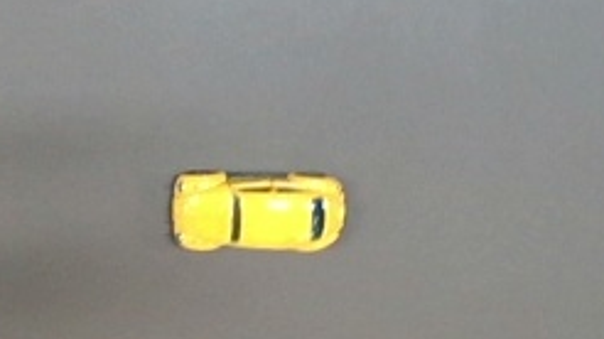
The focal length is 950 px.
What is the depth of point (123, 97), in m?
0.595
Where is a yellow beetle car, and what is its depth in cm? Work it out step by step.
Position in the image: (222, 210)
Opposite edges: (173, 212), (344, 212)
Size in the image = 344 − 173 = 171 px
Physical size ≈ 10.5 cm
Distance from the camera = focal length × physical size / size in the image = 950 × 10.5 / 171 = 58.3 cm
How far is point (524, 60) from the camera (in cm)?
59.4
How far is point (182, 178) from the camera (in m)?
0.593
